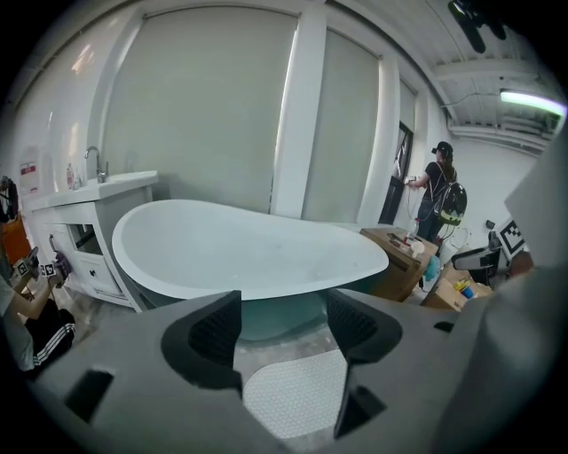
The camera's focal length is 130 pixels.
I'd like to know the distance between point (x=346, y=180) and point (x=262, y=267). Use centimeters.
Around 112.3 cm.

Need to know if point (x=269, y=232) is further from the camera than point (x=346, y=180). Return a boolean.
False

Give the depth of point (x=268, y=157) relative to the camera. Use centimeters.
Around 94.0 cm.

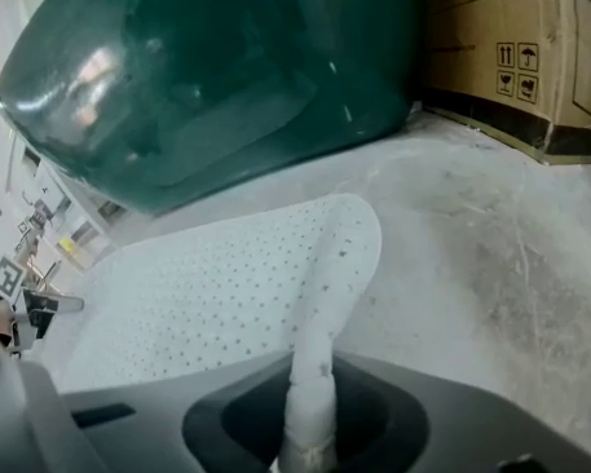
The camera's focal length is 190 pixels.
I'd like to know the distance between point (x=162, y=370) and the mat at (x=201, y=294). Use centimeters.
Around 8.6 cm.

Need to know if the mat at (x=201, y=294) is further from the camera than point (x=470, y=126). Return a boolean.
False

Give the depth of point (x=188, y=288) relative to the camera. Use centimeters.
Around 20.9 cm.

